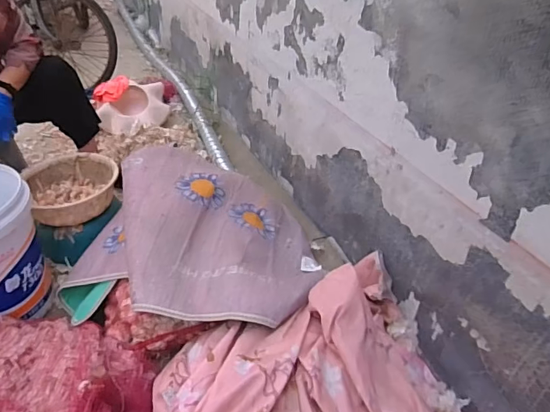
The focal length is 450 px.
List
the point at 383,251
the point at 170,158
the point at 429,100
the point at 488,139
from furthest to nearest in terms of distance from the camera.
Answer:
the point at 170,158 > the point at 383,251 > the point at 429,100 > the point at 488,139

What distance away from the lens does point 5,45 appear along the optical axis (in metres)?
1.338

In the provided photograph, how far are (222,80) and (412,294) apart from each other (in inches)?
51.39

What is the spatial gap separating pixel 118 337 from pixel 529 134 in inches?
36.00

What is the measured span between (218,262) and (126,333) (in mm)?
270

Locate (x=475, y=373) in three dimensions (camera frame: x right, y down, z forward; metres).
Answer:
(0.382, 0.320, 0.877)

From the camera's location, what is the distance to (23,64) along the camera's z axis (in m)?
1.367

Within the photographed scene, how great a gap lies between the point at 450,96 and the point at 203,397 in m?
0.683

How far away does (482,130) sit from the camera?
0.737 m

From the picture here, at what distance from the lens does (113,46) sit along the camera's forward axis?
235.0cm

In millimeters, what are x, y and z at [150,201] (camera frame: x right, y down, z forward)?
(-318, -11, 1110)

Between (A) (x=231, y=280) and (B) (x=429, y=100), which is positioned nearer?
(B) (x=429, y=100)

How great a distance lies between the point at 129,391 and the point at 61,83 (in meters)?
1.119

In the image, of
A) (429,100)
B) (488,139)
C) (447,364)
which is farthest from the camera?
(447,364)

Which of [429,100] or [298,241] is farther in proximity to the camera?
[298,241]

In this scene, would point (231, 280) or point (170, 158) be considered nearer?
point (231, 280)

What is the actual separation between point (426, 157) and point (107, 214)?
949 millimetres

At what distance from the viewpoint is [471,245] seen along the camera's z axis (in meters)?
0.820

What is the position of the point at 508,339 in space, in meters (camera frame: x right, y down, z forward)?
(0.401, 0.231, 0.796)

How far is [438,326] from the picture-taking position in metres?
0.957

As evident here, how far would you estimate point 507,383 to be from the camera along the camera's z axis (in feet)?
2.657

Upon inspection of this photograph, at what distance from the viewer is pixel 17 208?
3.344 ft

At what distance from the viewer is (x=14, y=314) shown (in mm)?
1062
